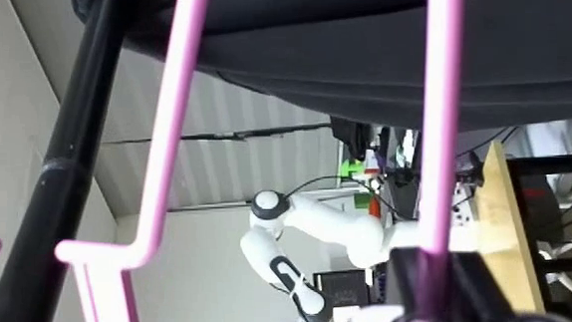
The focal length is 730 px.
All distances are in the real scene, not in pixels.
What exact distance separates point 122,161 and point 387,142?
1910mm

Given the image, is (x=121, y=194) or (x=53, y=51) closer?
(x=53, y=51)

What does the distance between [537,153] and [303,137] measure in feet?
6.148

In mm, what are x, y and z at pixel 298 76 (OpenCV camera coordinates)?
(8, -54, 475)

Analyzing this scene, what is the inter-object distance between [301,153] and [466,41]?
15.729ft

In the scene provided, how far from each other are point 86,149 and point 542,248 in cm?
271.3

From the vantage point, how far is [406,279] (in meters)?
0.151

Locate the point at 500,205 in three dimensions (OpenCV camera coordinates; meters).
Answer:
(0.621, 0.130, 2.093)

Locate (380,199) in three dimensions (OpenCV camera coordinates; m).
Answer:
(0.641, 0.266, 4.945)

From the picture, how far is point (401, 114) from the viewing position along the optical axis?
21.16 inches

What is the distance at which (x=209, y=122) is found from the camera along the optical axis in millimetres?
4997

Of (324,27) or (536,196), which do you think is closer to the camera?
(324,27)

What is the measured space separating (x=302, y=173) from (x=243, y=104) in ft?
2.659

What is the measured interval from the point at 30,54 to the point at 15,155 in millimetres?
613

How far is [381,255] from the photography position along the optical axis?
2.365 metres

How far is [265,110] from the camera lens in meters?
4.943

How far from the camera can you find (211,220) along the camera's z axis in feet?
18.582

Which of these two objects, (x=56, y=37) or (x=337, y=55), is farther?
(x=56, y=37)

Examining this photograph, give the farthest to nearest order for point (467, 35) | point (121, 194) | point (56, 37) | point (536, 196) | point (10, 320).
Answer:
point (121, 194) > point (56, 37) > point (536, 196) > point (467, 35) > point (10, 320)

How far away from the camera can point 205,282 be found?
5303 mm

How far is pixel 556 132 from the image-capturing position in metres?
3.414

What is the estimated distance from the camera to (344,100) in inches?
20.57

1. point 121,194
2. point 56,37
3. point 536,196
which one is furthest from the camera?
point 121,194
